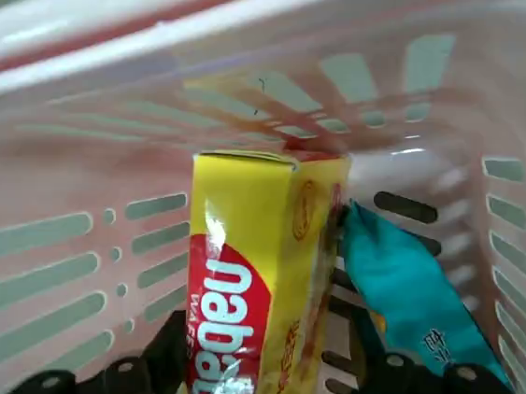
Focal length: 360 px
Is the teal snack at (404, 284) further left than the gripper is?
nope

